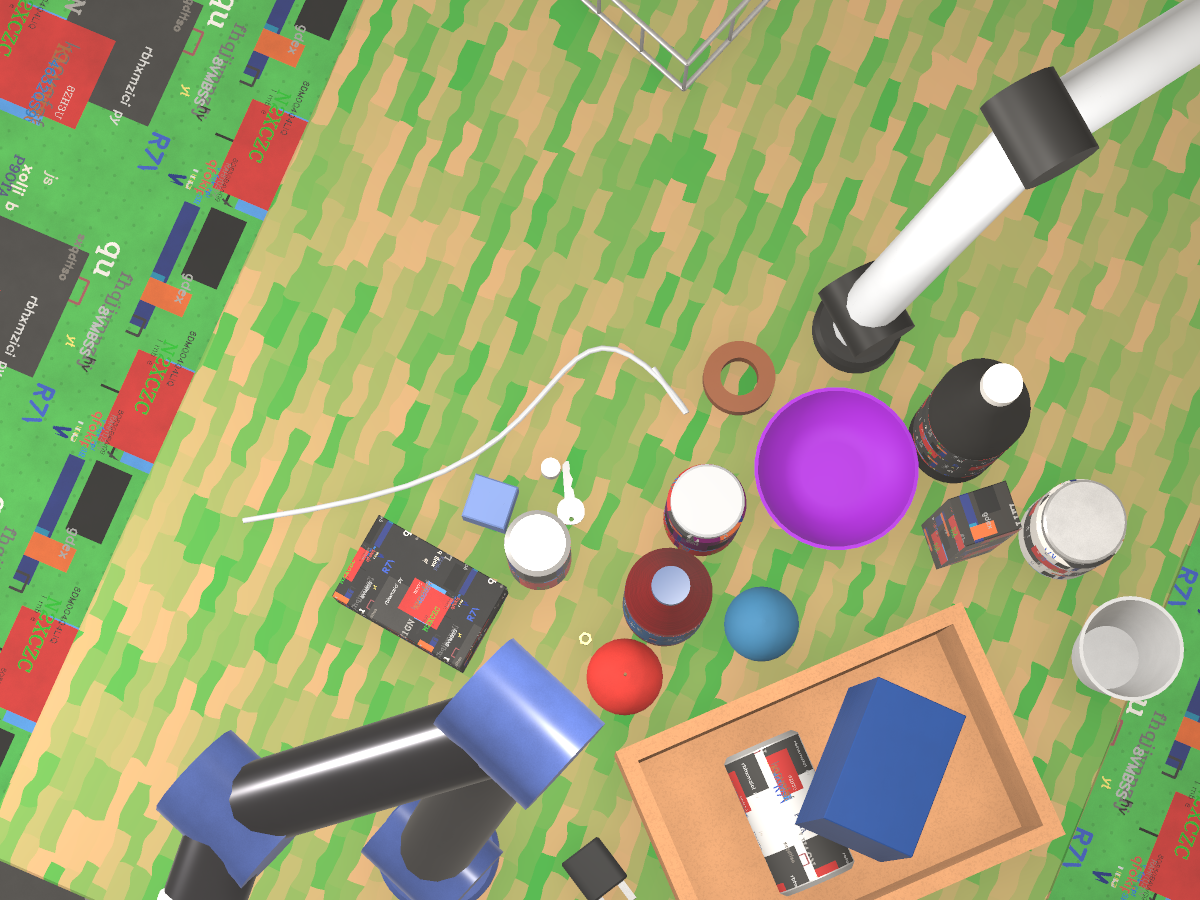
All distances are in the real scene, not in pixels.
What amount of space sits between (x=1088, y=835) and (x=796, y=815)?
84.8 centimetres

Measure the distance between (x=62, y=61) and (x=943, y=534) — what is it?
1321 millimetres

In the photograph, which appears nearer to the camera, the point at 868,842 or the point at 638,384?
the point at 868,842

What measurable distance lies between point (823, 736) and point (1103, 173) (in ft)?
1.763

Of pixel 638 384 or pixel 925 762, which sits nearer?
pixel 925 762

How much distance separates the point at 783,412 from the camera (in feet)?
8.154

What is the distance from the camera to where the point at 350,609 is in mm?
2496

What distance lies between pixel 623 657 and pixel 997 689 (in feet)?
0.998

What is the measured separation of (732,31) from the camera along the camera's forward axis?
2.530 meters

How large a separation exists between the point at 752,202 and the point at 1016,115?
60.5 cm

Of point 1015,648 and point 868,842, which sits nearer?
point 868,842

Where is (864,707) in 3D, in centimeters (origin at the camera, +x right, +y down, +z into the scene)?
(20.8, 20.2, 234.8)

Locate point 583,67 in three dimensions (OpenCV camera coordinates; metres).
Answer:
(-0.014, -0.328, 2.560)

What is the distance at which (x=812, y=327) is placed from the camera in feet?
8.269

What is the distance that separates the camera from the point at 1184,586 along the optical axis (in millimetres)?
3204

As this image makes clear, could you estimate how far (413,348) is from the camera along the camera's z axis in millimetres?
2527

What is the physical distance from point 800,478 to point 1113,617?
0.283m

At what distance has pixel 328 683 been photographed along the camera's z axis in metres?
2.489

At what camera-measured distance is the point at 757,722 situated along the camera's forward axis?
2.484 metres

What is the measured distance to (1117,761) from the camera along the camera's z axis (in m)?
3.179

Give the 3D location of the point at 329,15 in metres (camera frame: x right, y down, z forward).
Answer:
(-0.297, -0.477, 3.282)
